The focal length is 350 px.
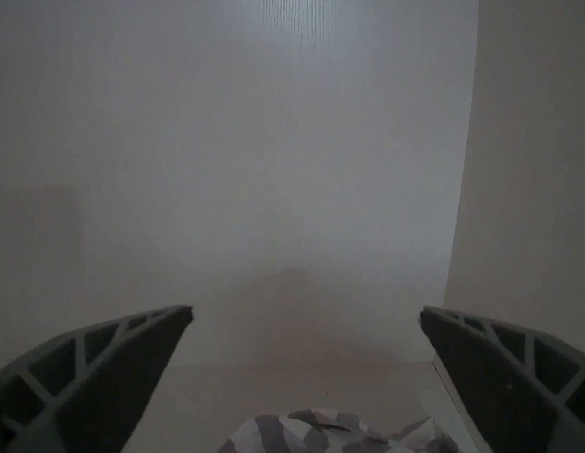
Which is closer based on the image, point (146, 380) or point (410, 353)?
point (146, 380)

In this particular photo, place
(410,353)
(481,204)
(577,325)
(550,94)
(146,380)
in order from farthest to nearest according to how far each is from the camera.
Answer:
(410,353) > (481,204) > (550,94) > (577,325) > (146,380)

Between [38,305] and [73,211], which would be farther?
[38,305]

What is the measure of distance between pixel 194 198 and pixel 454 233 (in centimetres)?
33.1

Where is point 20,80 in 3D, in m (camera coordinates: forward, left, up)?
(0.374, 0.327, 0.171)

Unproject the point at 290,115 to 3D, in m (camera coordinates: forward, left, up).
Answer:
(0.392, 0.003, 0.126)

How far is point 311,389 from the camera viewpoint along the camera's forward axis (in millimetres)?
466

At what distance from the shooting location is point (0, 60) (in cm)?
36.4

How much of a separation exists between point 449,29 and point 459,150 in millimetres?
139

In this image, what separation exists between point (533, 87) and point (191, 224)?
0.39 m

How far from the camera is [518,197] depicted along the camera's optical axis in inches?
12.12

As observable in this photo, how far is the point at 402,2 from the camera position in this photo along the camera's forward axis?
0.35 meters

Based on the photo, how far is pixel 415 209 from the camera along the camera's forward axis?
42.9 centimetres

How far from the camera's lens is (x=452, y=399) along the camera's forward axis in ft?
1.43

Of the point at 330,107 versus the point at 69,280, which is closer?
the point at 330,107

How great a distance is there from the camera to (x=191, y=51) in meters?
0.37

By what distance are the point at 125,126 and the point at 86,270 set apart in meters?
0.20

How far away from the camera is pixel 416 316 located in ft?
1.57

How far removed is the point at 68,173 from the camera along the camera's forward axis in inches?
16.21

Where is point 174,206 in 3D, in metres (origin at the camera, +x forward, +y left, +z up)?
(0.426, 0.144, 0.024)

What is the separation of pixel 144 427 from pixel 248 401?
130 mm

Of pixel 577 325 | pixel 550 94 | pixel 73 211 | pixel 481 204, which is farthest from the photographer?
pixel 73 211

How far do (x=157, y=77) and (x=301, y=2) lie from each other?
17.8 centimetres
